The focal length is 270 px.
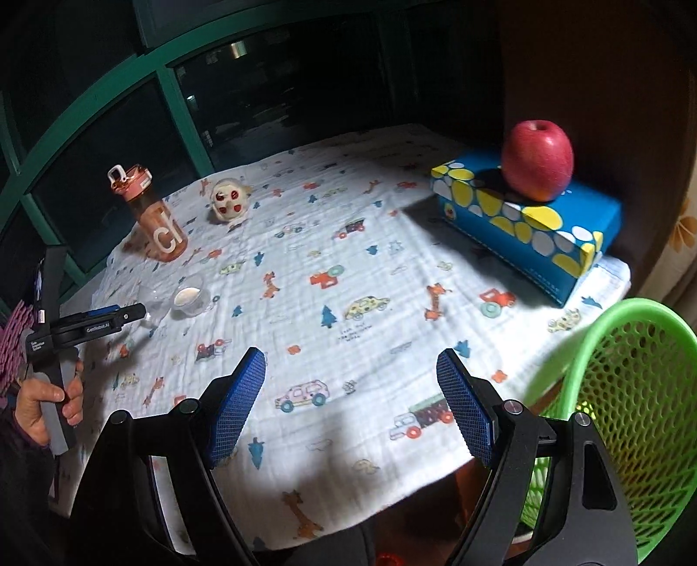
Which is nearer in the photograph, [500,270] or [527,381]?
[527,381]

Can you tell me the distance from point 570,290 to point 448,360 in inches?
7.96

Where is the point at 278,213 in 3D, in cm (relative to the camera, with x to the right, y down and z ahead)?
(-13.7, -12.9, 48.8)

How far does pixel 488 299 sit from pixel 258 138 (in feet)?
2.218

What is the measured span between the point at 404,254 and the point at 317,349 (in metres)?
0.161

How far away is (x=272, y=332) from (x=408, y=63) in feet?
2.628

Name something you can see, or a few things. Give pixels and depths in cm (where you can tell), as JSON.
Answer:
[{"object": "tub", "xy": [190, 301], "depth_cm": 32.6}, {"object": "blue tissue box", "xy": [532, 218], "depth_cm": 20.8}, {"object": "red apple", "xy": [537, 161], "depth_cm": 18.5}, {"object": "cup", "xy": [153, 307], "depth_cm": 37.3}, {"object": "green mesh bin", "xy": [623, 414]}]

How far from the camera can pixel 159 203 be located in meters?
0.413

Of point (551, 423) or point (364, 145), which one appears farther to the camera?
point (364, 145)

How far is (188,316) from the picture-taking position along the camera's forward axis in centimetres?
34.8

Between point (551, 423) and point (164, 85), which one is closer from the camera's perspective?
point (551, 423)

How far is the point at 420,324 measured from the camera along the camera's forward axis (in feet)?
0.861

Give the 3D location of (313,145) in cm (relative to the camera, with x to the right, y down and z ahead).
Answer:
(-10.4, -37.8, 67.6)

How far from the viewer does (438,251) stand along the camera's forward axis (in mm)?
327

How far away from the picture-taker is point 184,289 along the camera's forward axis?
0.353m

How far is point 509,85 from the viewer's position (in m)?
0.271

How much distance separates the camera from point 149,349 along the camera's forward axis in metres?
0.316

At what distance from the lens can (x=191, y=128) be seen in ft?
1.683
